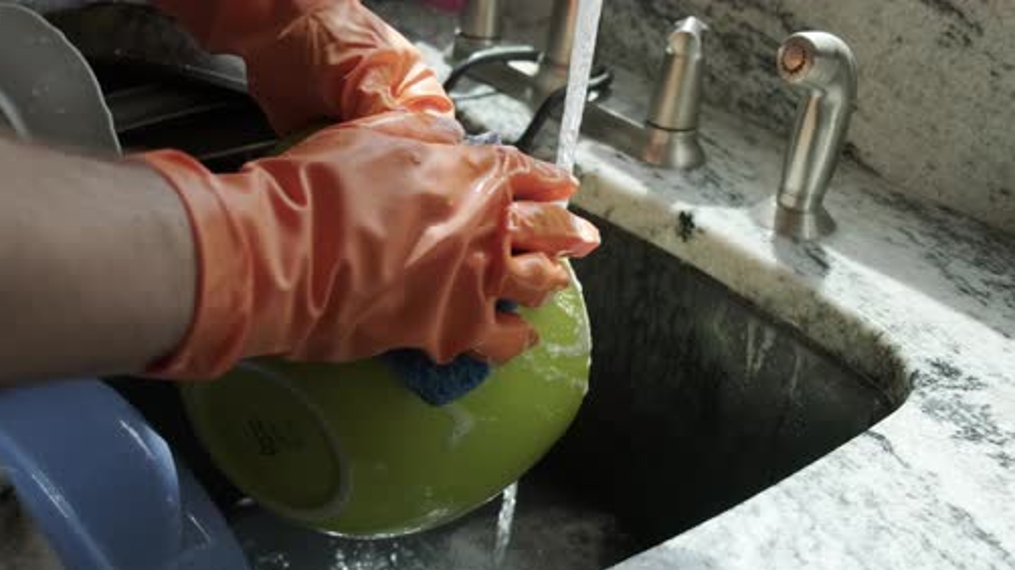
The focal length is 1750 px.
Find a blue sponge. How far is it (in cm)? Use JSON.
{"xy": [435, 372], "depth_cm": 84.4}
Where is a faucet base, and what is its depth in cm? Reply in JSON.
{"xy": [601, 120], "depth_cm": 119.7}
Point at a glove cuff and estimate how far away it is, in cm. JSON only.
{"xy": [211, 273], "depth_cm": 72.2}
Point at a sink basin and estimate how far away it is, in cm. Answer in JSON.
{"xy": [619, 453], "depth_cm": 117.7}
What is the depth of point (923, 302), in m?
1.007
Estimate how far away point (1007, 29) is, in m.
1.048
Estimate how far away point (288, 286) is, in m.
0.761
